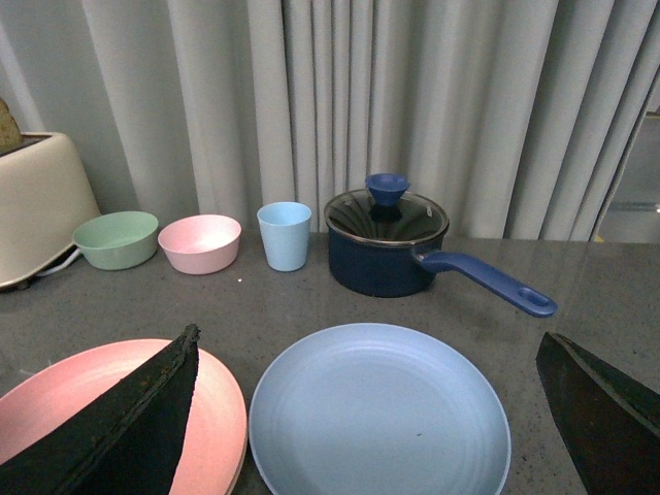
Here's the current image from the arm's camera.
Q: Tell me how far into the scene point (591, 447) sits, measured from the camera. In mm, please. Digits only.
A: 82
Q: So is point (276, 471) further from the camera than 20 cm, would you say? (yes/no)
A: Yes
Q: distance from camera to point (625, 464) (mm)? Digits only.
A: 74
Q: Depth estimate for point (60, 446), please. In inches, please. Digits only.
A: 2.5
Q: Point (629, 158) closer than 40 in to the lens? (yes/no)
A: Yes
